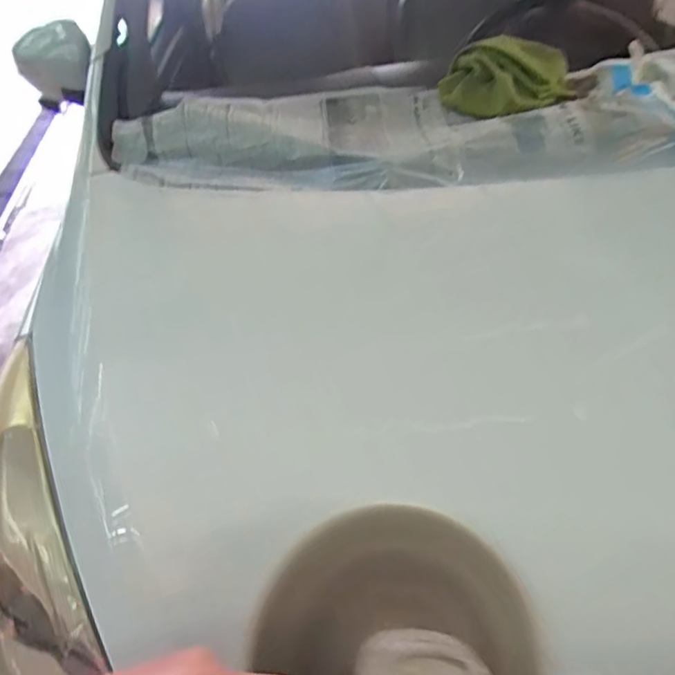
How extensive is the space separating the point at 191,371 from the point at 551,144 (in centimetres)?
73.7

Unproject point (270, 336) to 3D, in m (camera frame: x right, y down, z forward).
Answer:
(-0.127, -0.002, 1.014)

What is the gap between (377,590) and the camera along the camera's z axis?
41.6 cm

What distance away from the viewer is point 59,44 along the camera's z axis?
1331 mm

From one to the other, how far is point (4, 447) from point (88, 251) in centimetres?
36.8

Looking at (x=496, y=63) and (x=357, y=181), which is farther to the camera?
(x=496, y=63)

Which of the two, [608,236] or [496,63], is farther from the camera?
[496,63]

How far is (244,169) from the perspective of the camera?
2.575ft

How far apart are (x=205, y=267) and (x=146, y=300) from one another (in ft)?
0.46

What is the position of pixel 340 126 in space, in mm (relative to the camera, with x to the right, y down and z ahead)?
(5, -321, 810)

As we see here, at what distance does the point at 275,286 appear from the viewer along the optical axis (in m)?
0.95

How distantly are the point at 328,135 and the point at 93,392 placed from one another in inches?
26.11

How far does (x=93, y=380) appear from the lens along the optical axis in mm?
1028

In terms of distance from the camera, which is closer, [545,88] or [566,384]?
[566,384]

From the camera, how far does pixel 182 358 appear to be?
1.02 m

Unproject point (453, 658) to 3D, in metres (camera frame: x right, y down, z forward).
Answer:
(0.073, 0.202, 0.336)

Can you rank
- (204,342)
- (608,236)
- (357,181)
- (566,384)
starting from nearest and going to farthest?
(566,384) < (608,236) < (357,181) < (204,342)

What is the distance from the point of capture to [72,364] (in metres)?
1.01

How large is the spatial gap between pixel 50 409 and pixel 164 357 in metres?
0.25

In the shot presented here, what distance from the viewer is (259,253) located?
881mm

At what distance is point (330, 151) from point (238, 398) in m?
0.53

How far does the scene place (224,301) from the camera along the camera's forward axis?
935mm

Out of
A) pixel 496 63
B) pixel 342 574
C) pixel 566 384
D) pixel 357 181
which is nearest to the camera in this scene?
pixel 342 574
